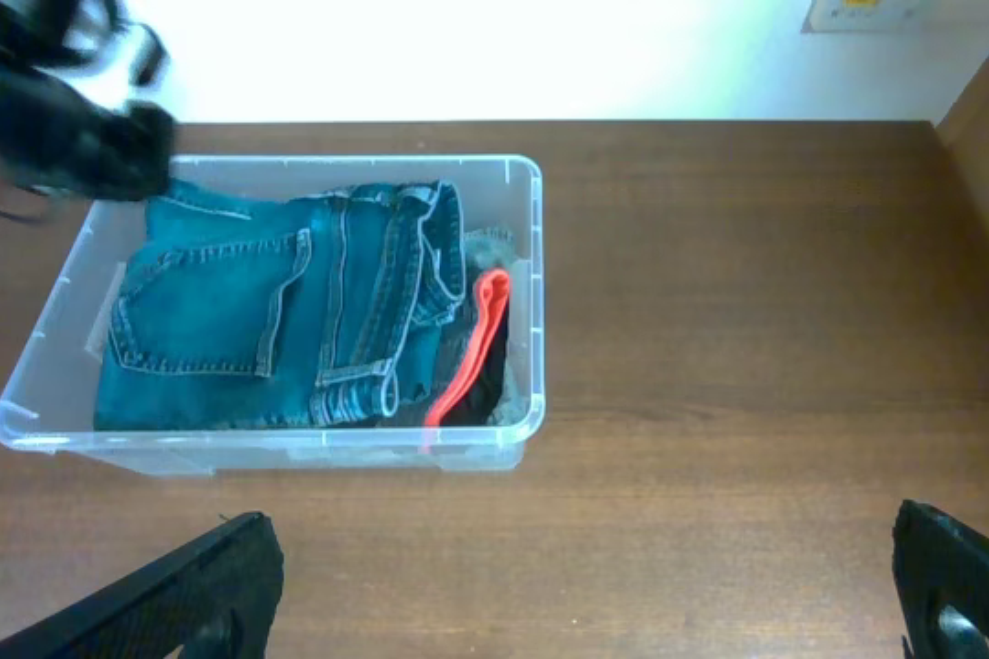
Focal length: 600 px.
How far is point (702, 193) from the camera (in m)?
0.729
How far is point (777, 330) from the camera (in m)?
0.630
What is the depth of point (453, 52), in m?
0.696
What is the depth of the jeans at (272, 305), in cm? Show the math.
True size ≈ 28.8 cm
Endpoints: (114, 305), (460, 305)
Apparent size = 460 - 114 = 346 px
Depth = focal length × true size / apparent size = 600 × 28.8 / 346 = 49.9 cm
